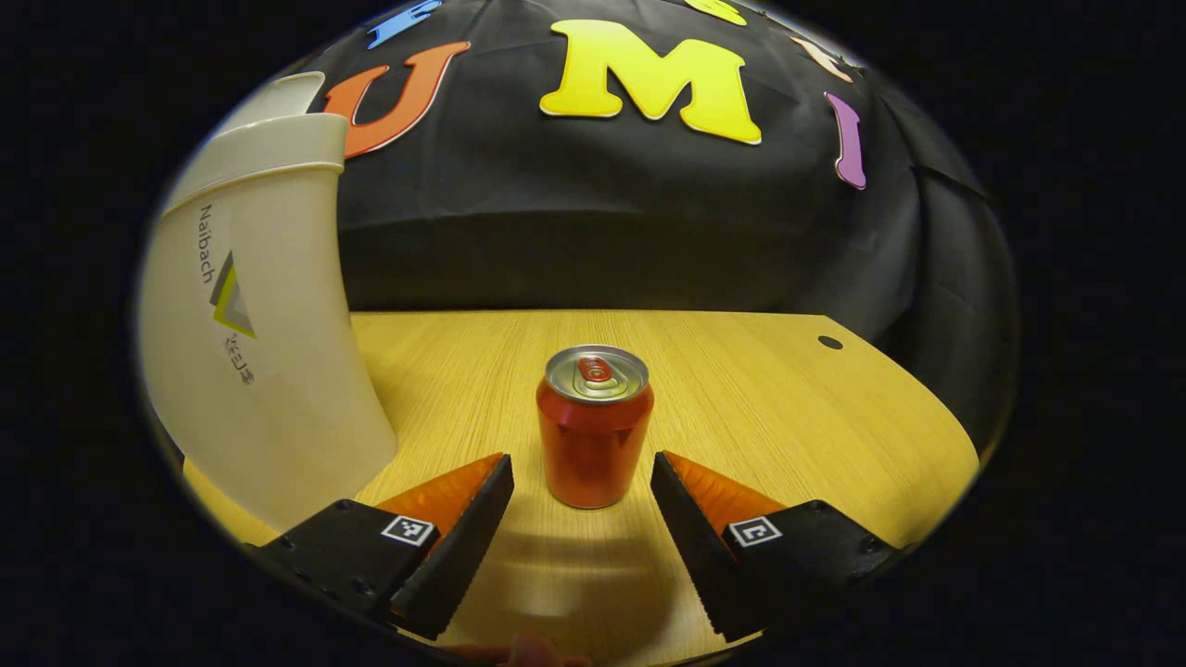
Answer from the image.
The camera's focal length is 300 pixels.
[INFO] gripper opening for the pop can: 5.2 centimeters.
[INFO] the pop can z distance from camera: 13.0 centimeters.
